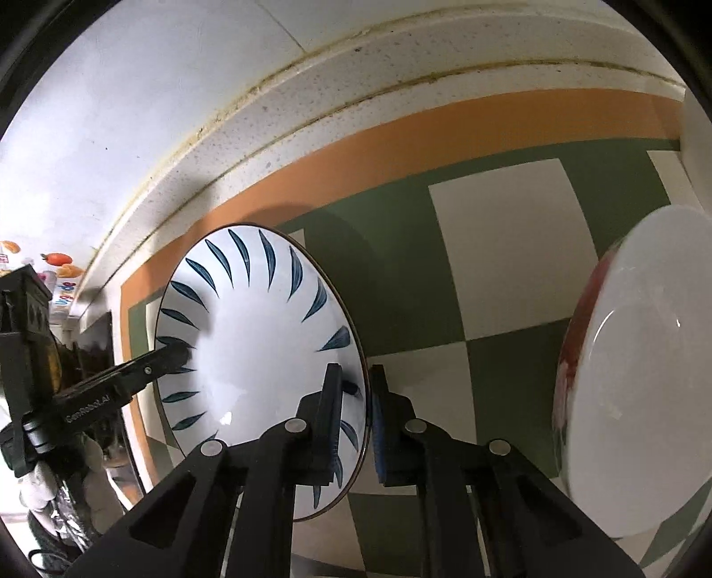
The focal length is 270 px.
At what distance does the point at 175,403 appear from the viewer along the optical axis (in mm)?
163

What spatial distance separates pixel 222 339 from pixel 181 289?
0.152 ft

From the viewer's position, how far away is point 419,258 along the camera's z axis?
12.1 cm

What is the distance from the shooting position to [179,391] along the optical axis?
0.541 feet

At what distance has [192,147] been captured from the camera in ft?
0.499

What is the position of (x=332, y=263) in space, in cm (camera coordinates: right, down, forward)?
(-1.1, -1.9, 14.0)

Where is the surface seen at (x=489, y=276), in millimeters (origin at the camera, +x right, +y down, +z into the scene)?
(57, -10, 107)

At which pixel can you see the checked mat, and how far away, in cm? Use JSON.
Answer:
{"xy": [503, 231], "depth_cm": 10.6}

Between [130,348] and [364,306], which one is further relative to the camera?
[130,348]

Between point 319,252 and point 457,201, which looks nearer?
point 457,201

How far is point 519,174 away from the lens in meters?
0.103

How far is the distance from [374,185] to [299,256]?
0.175ft

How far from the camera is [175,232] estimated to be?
0.215 m

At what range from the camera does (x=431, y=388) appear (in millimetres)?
114

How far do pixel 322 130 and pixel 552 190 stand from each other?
0.137 metres

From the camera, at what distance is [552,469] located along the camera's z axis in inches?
3.31

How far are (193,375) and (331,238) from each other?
0.459ft

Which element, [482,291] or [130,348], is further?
[130,348]
